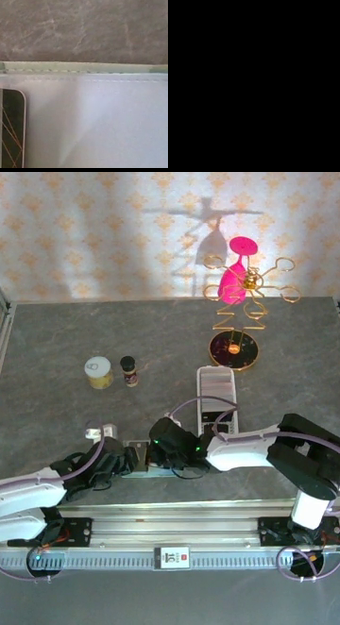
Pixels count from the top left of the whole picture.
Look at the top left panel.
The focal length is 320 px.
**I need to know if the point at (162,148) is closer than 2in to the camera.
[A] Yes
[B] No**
B

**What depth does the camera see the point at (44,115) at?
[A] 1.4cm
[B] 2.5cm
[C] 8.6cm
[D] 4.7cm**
C

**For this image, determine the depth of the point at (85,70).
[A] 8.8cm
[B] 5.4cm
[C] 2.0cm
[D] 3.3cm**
A

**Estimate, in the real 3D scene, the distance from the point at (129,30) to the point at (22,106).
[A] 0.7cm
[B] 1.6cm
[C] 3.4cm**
C

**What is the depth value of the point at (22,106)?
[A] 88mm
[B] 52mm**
A

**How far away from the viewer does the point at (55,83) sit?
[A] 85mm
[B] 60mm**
A

